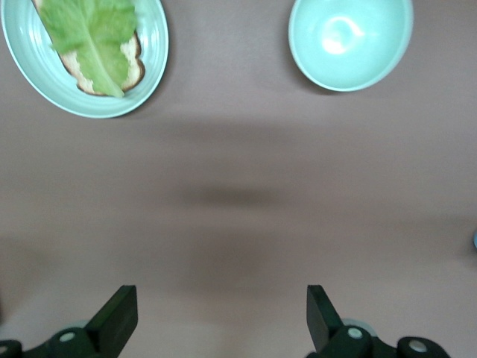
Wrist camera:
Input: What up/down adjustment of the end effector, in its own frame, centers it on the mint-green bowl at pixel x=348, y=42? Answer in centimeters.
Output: It's 22.2 centimeters up.
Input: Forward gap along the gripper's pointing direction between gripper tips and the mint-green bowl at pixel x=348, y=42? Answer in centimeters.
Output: Something like 22.3 centimeters.
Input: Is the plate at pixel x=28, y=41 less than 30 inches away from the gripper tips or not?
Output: yes
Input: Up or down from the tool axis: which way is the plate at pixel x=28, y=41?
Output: Move up.
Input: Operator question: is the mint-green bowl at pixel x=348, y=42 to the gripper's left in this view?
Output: no
